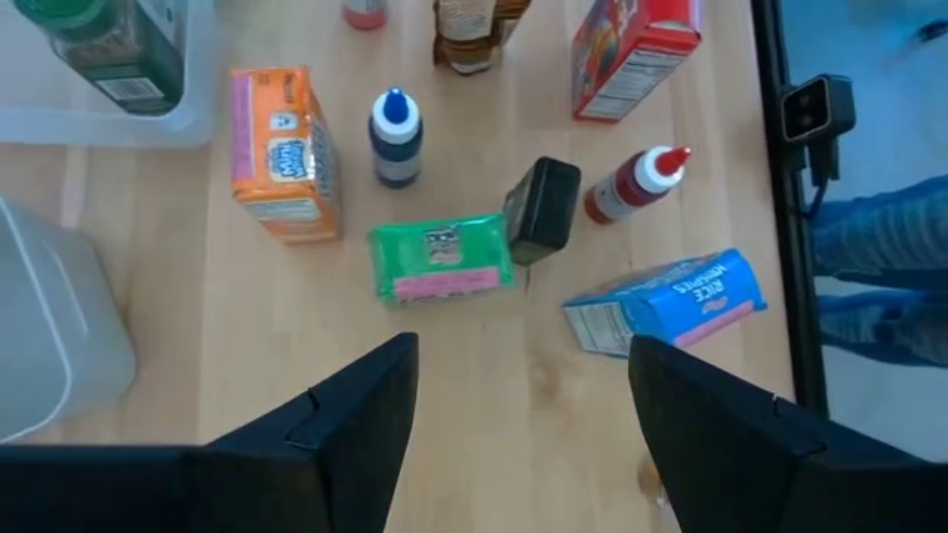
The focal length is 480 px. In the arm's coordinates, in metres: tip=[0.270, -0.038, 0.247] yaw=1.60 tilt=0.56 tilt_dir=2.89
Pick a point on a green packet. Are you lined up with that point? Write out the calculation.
Green packet: at (439, 258)
Spot straight below the gripper: (434, 358)
Gap right in the image ~ -0.009 m
Gap up in the image ~ 0.049 m
Image right, in the arm's axes = (cos(yaw), sin(yaw)) = (cos(1.60), sin(1.60)) = (-0.029, 1.000)
Image up, in the arm's axes = (-sin(yaw), cos(yaw)) = (-1.000, -0.029)
Move = gap right * image right + gap up * image up = -0.009 * (-0.029, 1.000) + 0.049 * (-1.000, -0.029) = (-0.049, -0.010) m
New position = tip + move = (0.270, -0.038) + (-0.049, -0.010) = (0.221, -0.048) m
Distance to move = sqrt((-0.049)**2 + (-0.010)**2) = 0.050 m
Lined up (within 0.02 m)? 0.050 >= 0.02, so no
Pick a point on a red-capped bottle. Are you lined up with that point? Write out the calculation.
Red-capped bottle: at (649, 175)
Spot straight below the gripper: (434, 358)
Gap right in the image ~ 0.127 m
Gap up in the image ~ 0.115 m
Image right, in the arm's axes = (cos(yaw), sin(yaw)) = (cos(1.60), sin(1.60)) = (-0.029, 1.000)
Image up, in the arm's axes = (-sin(yaw), cos(yaw)) = (-1.000, -0.029)
Move = gap right * image right + gap up * image up = 0.127 * (-0.029, 1.000) + 0.115 * (-1.000, -0.029) = (-0.119, 0.124) m
New position = tip + move = (0.270, -0.038) + (-0.119, 0.124) = (0.151, 0.086) m
Distance to move = sqrt((-0.119)**2 + 0.124**2) = 0.172 m
Lined up (within 0.02 m)? 0.172 >= 0.02, so no
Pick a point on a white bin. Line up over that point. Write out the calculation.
White bin: at (67, 360)
Spot straight below the gripper: (434, 358)
Gap right in the image ~ -0.198 m
Gap up in the image ~ -0.002 m
Image right, in the arm's axes = (cos(yaw), sin(yaw)) = (cos(1.60), sin(1.60)) = (-0.029, 1.000)
Image up, in the arm's axes = (-sin(yaw), cos(yaw)) = (-1.000, -0.029)
Move = gap right * image right + gap up * image up = -0.198 * (-0.029, 1.000) + (-0.002) * (-1.000, -0.029) = (0.008, -0.198) m
New position = tip + move = (0.270, -0.038) + (0.008, -0.198) = (0.278, -0.236) m
Distance to move = sqrt(0.008**2 + (-0.198)**2) = 0.198 m
Lined up before moving (within 0.02 m)? 0.198 >= 0.02, so no
